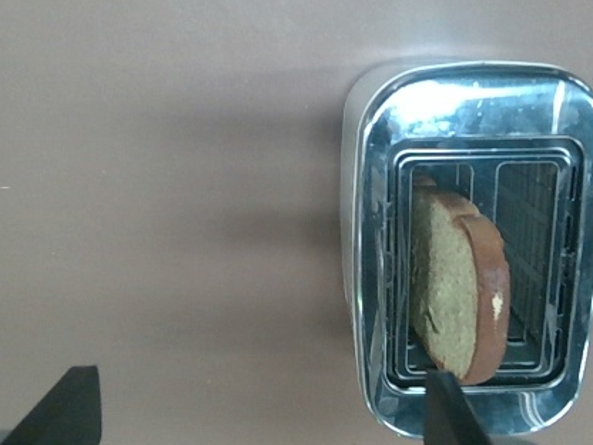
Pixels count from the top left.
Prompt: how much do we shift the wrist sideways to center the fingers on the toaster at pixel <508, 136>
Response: Just about 13 cm right.

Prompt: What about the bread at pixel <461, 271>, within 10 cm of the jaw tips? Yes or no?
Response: no

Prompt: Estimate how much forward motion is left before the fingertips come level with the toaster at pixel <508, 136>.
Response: About 17 cm along the axis.

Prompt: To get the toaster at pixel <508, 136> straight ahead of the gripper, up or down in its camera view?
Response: That's a move up.

